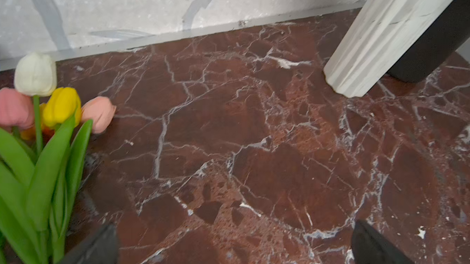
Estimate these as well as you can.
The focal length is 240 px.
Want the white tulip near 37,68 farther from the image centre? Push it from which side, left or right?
right
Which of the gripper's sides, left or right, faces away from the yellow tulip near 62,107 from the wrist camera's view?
right
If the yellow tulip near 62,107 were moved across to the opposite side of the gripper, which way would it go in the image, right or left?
right
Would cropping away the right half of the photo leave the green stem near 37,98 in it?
yes
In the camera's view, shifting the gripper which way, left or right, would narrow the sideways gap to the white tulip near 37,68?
left
